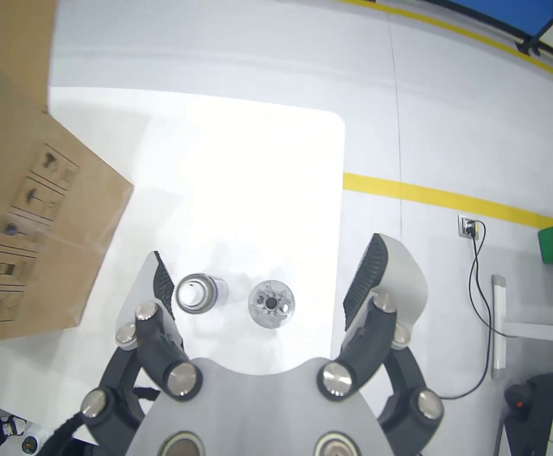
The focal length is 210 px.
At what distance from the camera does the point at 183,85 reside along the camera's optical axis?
120.9 cm

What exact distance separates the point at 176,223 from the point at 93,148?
216 millimetres

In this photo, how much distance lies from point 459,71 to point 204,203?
214.1 centimetres

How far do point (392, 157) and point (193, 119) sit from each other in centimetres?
111.4

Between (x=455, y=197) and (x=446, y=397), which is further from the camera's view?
(x=455, y=197)

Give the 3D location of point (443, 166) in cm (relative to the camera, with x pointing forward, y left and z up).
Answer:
(111.9, -97.9, 33.9)

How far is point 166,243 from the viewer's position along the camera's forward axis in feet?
1.049

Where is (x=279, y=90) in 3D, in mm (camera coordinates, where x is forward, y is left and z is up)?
(1221, -54, 815)

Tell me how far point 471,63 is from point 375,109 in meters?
1.119

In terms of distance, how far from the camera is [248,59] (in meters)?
1.288

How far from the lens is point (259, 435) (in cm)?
4.5

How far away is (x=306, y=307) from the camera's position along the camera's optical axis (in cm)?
30.1

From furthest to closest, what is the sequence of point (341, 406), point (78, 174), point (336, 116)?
point (336, 116), point (78, 174), point (341, 406)

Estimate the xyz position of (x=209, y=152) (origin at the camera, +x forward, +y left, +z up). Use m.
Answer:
(0.358, 0.106, 0.126)

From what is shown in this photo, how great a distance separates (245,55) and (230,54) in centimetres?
9.8

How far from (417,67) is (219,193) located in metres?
1.852

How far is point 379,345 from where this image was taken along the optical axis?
0.209 feet

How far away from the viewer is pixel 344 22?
1442mm

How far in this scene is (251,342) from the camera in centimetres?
29.0

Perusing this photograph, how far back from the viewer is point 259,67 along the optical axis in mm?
1272

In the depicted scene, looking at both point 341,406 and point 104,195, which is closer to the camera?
point 341,406

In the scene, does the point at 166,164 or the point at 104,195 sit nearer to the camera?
the point at 104,195

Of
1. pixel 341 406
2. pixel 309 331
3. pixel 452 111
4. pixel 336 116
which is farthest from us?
pixel 452 111
